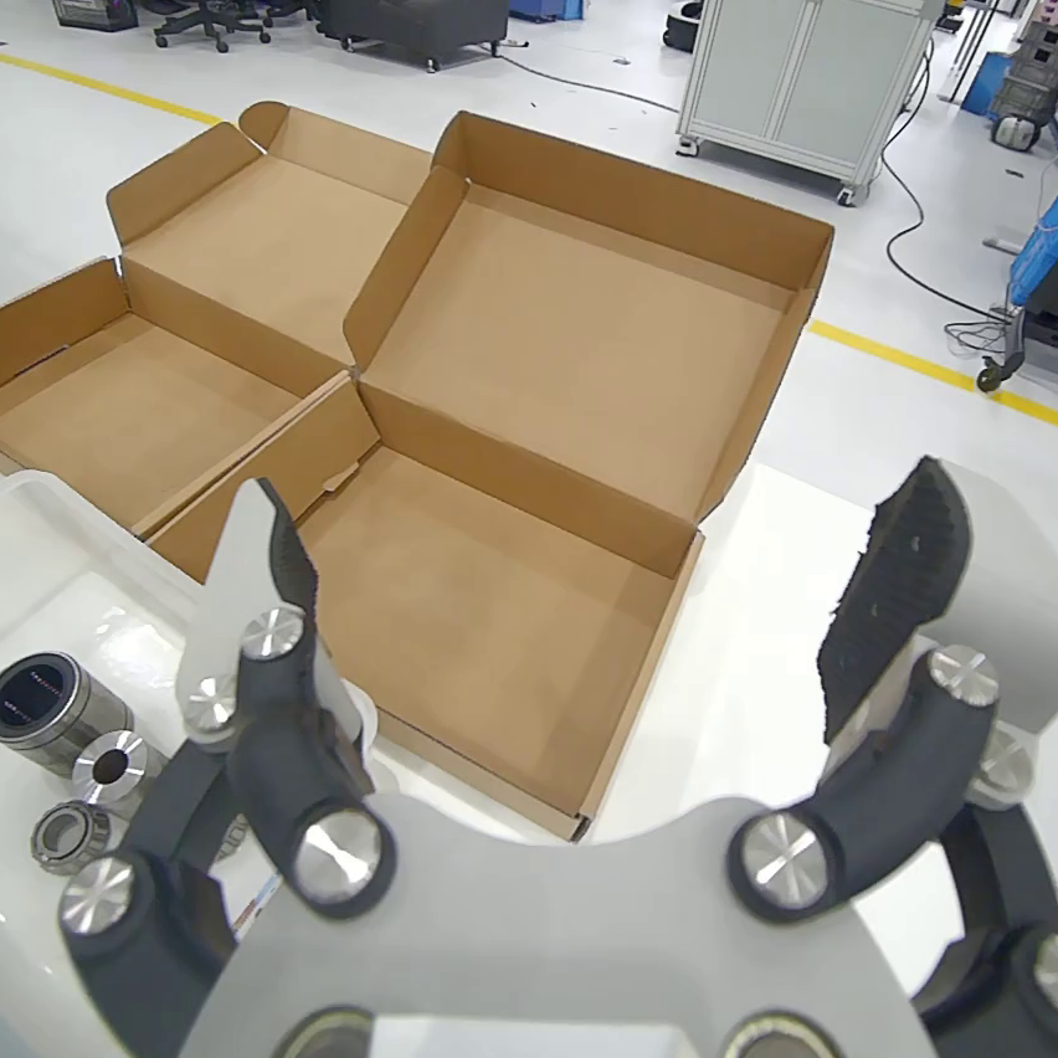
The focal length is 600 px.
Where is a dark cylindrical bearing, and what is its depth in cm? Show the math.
Position in the image: (47, 709)
Opposite edges: (2, 672), (87, 746)
Span in the image = √((87 - 2)² + (746 - 672)²) = 113 px
Physical span ≈ 6.2 cm
Depth = focal length · physical span / span in the image = 600 · 6.2 / 113 = 32.9 cm
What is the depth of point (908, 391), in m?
1.70
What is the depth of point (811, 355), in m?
1.77
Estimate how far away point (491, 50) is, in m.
3.49
